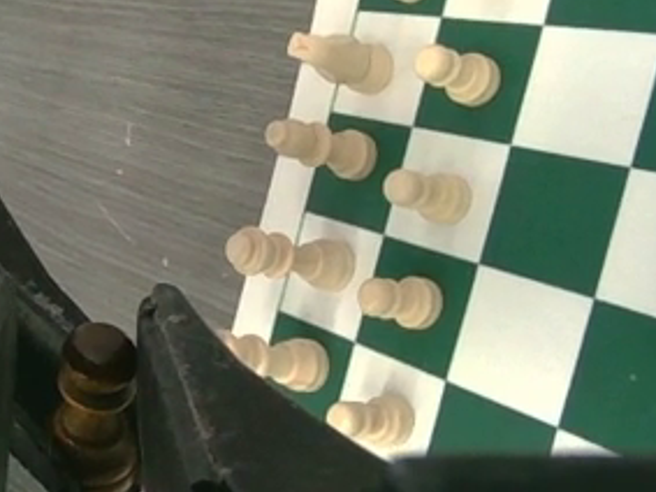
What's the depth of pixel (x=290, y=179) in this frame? The estimated depth of pixel (x=290, y=179) from the camera is 37.9 cm.
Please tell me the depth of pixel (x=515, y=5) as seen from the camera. The scene depth at pixel (x=515, y=5) is 32.6 cm.
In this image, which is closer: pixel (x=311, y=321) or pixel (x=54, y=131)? Of pixel (x=54, y=131) and pixel (x=311, y=321), the one nearer the lens is pixel (x=311, y=321).
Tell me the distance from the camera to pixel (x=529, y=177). The depth of pixel (x=529, y=177) is 31.6 cm.
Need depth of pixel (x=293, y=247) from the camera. Seen from the camera, pixel (x=293, y=247) lies at a depth of 33.7 cm.
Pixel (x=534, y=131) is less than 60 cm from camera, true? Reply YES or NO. YES
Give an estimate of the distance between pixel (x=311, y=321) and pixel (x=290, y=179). Measured point to point, pixel (x=311, y=321) and pixel (x=290, y=179) are 5.4 cm apart.
